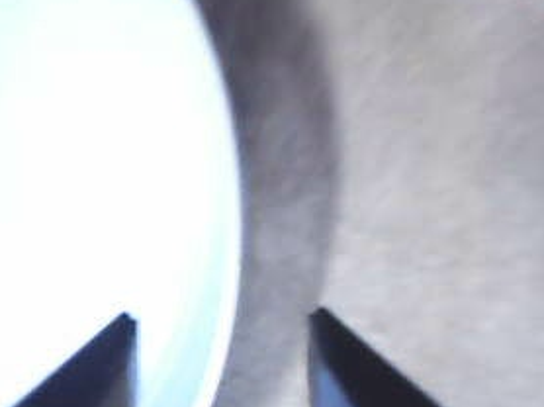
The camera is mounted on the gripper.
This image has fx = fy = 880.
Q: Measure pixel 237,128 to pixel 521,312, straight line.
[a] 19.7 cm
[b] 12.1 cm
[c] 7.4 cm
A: [c]
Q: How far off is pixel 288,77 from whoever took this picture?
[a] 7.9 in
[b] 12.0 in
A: [a]
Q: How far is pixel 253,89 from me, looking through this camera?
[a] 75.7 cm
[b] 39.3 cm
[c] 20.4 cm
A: [c]
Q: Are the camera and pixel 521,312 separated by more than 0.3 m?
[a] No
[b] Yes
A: [a]
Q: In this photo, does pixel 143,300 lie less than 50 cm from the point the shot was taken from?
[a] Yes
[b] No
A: [a]
